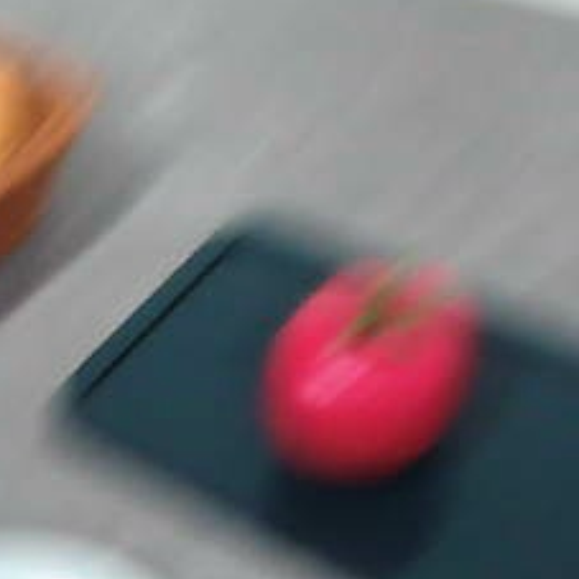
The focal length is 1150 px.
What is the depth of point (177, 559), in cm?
46.6
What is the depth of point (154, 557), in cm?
46.7
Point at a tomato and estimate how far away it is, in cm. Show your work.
Position in the image: (368, 368)
Edges: (267, 364), (467, 382)
Apparent size = sqrt((467 - 267)^2 + (382 - 364)^2) = 201 px
Real size ≈ 7.9 cm
Distance from the camera = focal length * real size / apparent size = 1150 * 7.9 / 201 = 45.2 cm
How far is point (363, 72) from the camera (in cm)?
68.9
